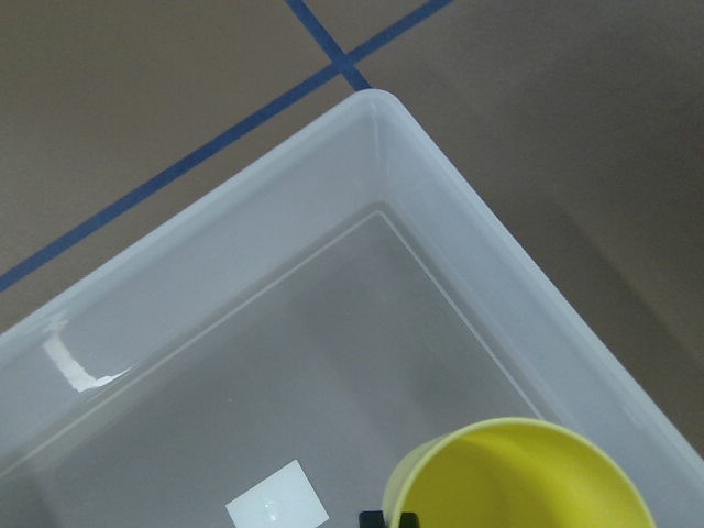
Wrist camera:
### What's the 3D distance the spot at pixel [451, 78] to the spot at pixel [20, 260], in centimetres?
~29.7 cm

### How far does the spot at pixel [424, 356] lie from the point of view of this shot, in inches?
~11.2 in

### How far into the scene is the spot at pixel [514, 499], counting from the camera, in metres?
~0.218 m

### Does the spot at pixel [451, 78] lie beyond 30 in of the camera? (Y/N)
N

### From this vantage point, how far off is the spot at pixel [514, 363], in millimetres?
~275 mm

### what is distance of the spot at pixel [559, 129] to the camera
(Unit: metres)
~0.311 m

